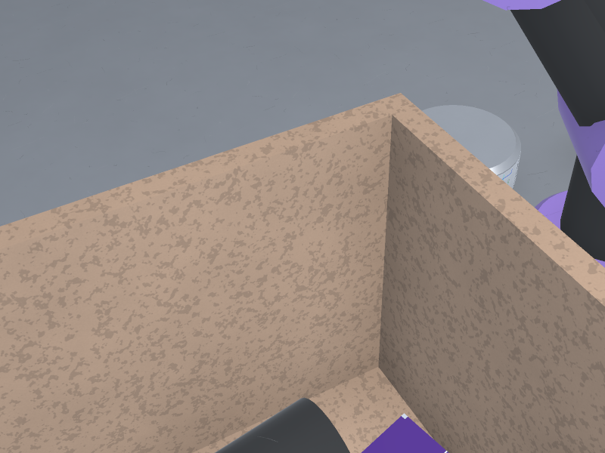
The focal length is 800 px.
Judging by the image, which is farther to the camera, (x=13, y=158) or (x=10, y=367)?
(x=13, y=158)

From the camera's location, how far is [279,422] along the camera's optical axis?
1.105 ft

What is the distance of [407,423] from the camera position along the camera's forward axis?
0.298 m

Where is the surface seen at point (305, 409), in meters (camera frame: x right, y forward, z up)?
(0.001, 0.338, -0.078)

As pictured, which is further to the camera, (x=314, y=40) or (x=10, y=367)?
(x=314, y=40)

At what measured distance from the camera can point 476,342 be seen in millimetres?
329

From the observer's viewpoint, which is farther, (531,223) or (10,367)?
(10,367)

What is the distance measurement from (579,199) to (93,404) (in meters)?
0.276

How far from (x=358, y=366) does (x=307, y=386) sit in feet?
0.103

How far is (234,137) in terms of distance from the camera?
60.8cm

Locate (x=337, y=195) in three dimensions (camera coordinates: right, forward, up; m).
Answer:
(0.015, 0.341, 0.013)

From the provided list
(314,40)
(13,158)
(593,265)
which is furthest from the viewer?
(314,40)

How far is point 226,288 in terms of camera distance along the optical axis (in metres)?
0.342

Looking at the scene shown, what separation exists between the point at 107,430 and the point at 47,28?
19.57 inches

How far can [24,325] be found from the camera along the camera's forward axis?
0.301 m

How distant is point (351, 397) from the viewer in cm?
42.6

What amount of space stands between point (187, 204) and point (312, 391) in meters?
0.161

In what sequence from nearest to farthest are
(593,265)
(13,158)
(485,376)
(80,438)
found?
(593,265)
(485,376)
(80,438)
(13,158)

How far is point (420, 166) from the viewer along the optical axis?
1.054ft

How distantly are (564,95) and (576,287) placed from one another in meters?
0.166

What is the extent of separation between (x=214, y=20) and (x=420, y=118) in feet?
1.525

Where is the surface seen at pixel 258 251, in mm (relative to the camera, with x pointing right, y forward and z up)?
(-19, 338, -11)

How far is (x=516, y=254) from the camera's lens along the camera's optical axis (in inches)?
11.06
